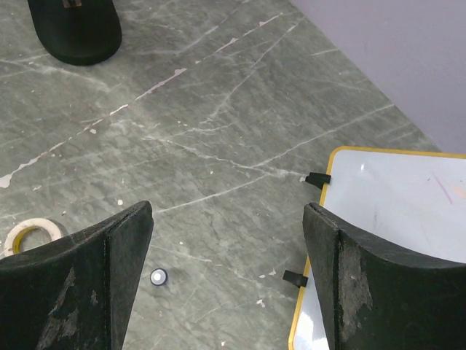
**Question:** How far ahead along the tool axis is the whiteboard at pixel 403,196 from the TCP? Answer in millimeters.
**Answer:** ~131 millimeters

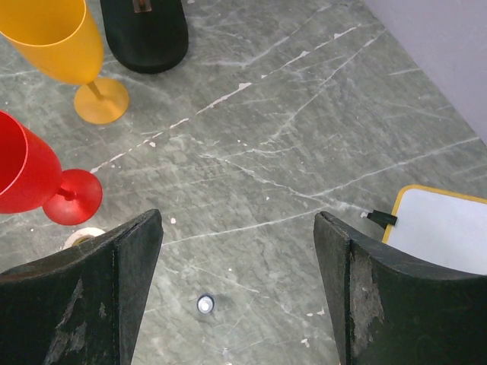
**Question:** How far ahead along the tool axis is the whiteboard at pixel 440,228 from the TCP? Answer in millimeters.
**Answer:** ~109 millimeters

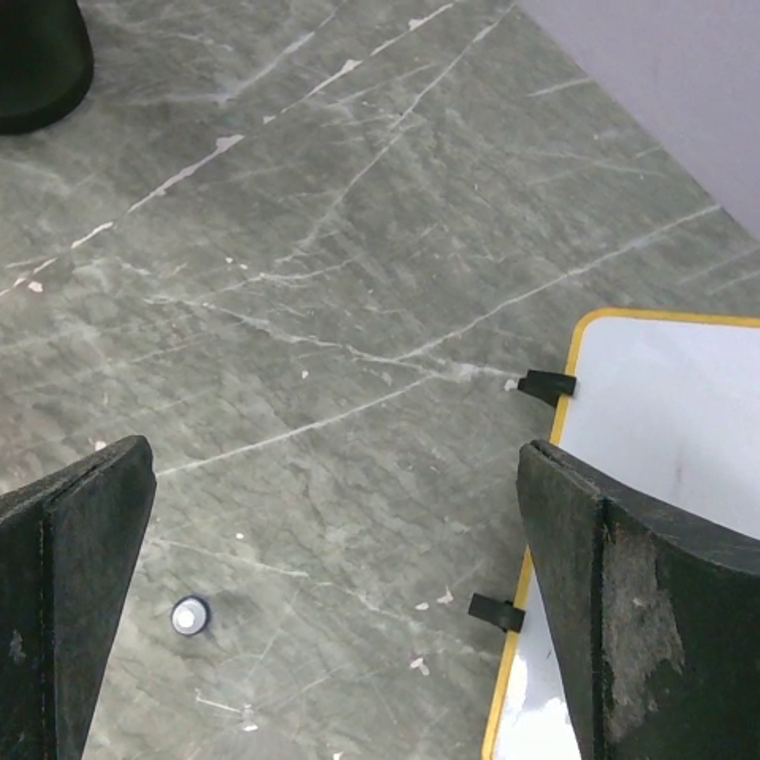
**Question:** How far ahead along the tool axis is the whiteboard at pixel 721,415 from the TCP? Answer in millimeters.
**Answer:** ~129 millimeters

